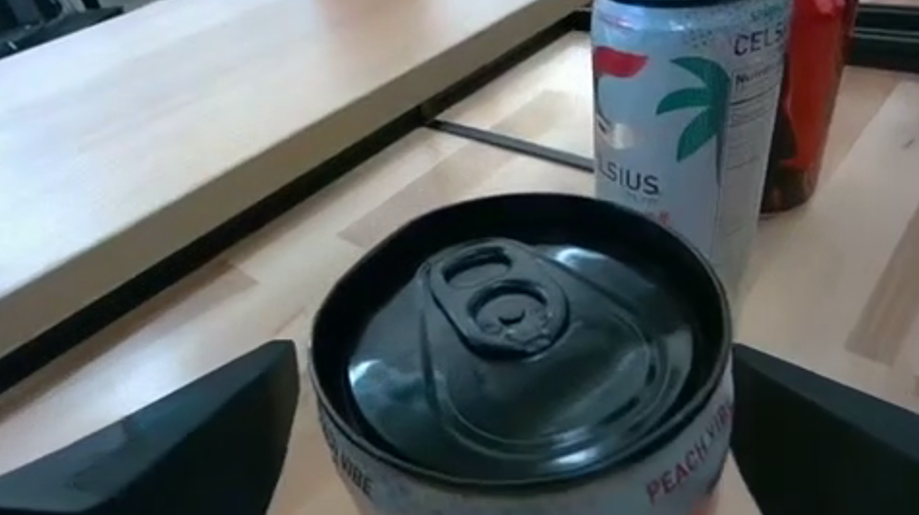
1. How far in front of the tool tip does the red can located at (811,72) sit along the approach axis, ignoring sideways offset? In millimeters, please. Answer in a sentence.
Looking down the gripper's axis, the fingertips are behind the red can located at (811,72) by 191 mm.
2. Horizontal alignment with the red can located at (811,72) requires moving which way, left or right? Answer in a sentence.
With respect to the fingers, the red can located at (811,72) is located on the right.
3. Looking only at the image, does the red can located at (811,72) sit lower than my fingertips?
No.
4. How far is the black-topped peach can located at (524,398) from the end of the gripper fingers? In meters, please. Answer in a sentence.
Measured at the fingertips, my distance to the black-topped peach can located at (524,398) is 0.037 m.
